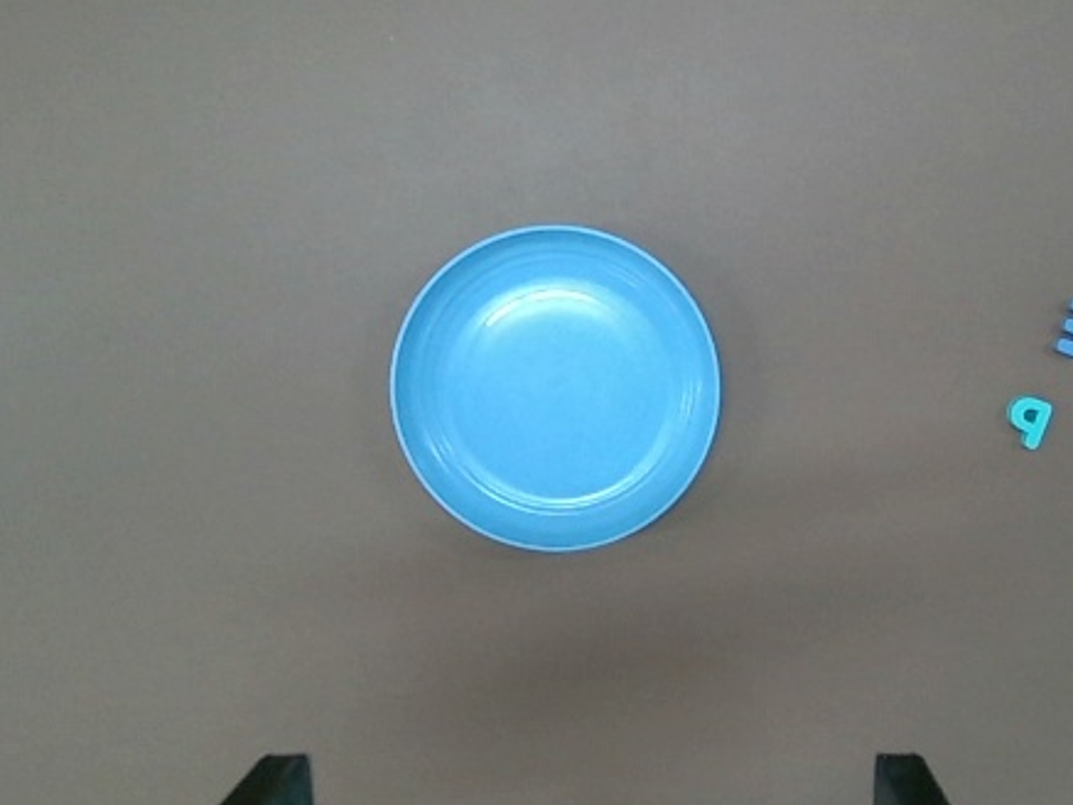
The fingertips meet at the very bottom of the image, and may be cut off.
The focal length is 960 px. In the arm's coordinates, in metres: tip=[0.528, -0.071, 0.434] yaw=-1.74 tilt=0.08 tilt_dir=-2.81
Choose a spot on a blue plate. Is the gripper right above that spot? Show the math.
Blue plate: at (553, 362)
Where the gripper would land: (611, 405)
Gap right in the image ~ -0.035 m
Gap up in the image ~ 0.028 m
Image right, in the arm's axes = (cos(yaw), sin(yaw)) = (cos(-1.74), sin(-1.74)) = (-0.168, -0.986)
Image up, in the arm's axes = (-sin(yaw), cos(yaw)) = (0.986, -0.168)
Move = gap right * image right + gap up * image up = -0.035 * (-0.168, -0.986) + 0.028 * (0.986, -0.168) = (0.033, 0.030) m
New position = tip + move = (0.528, -0.071) + (0.033, 0.030) = (0.561, -0.041) m
Distance to move = sqrt(0.033**2 + 0.030**2) = 0.045 m
Lined up (within 0.02 m)? 0.045 >= 0.02, so no
